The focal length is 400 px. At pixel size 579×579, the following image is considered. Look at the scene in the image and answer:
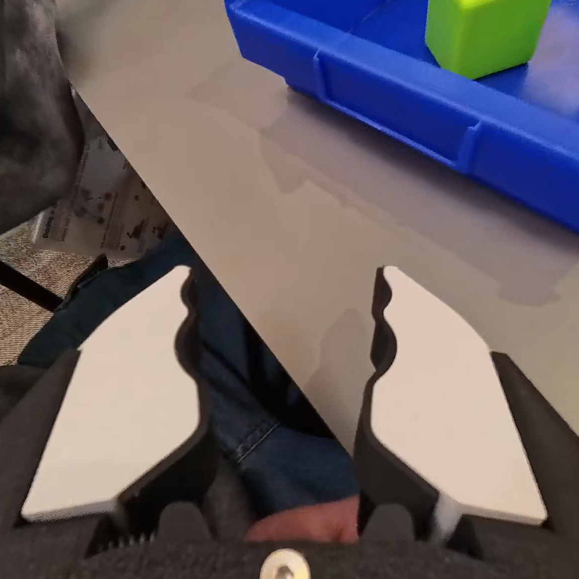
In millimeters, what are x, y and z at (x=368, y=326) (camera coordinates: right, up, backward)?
(32, -15, -163)

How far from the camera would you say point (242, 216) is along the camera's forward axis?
203 millimetres

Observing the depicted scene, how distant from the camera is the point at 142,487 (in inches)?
2.45

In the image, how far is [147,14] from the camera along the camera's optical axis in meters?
0.32

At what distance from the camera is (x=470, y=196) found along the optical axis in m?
0.18

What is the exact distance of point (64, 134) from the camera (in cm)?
30.7

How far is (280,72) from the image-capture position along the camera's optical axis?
0.20m

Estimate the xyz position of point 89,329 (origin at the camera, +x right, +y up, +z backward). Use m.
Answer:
(-0.169, -0.034, -0.339)

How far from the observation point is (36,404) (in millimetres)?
76

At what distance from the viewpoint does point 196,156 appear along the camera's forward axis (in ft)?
0.76

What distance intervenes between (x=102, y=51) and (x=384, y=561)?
1.203 feet

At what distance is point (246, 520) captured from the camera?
0.763 feet

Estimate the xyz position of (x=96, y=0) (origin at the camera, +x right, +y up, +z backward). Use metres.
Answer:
(-0.164, 0.245, -0.348)

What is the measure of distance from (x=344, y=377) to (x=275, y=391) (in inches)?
6.49
